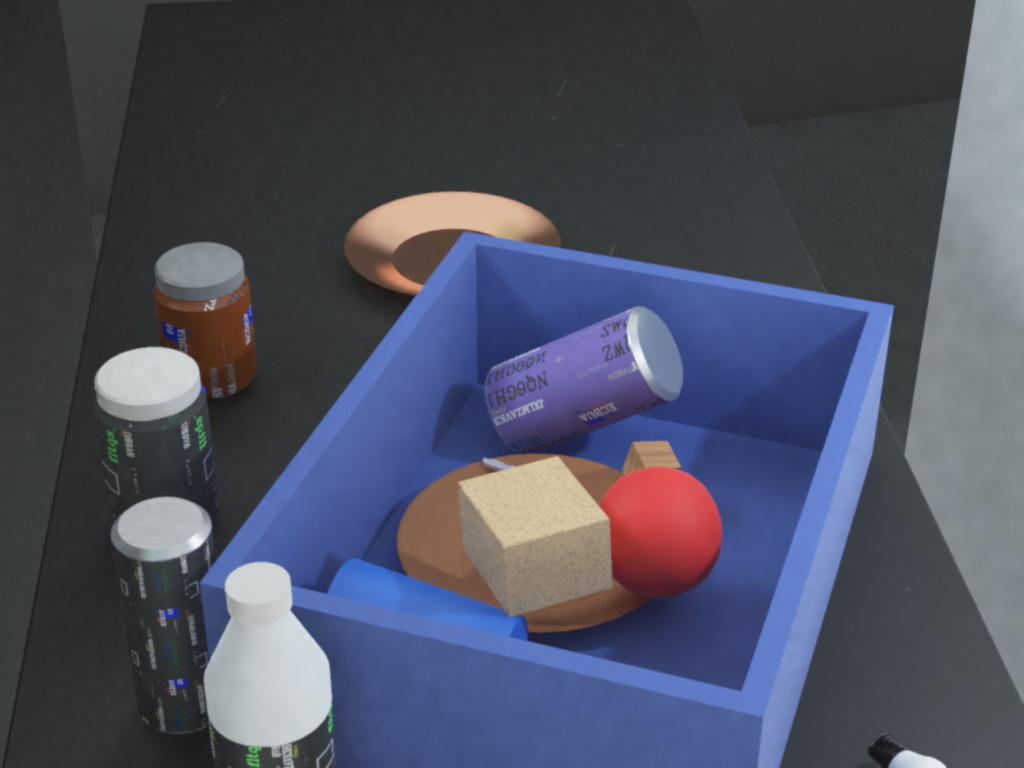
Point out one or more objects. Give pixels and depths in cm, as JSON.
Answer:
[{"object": "can", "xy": [165, 608], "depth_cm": 94.4}, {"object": "bottle", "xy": [268, 680], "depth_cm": 82.6}]

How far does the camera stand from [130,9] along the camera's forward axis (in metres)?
3.242

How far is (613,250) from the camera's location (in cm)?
146.0

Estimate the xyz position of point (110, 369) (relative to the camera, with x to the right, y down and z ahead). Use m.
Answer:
(-0.250, -0.009, 1.102)

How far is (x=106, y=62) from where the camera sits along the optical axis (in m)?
3.283

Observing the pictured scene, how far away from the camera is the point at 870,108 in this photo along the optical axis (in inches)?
151.23

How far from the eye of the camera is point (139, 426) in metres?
1.082

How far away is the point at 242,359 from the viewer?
126.8 cm

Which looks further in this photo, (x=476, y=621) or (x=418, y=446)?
(x=418, y=446)

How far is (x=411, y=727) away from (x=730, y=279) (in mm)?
410

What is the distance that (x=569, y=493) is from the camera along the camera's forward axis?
1007 millimetres

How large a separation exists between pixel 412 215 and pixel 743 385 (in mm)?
390

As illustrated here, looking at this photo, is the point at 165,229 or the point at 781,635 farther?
the point at 165,229

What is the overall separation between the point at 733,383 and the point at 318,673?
1.533 feet

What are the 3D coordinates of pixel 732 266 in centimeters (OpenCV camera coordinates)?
(18.0, -9.6, 143.9)

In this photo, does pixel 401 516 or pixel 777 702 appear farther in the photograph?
pixel 401 516

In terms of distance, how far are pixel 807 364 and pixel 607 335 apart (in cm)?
14.4

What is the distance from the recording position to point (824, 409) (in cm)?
120.4
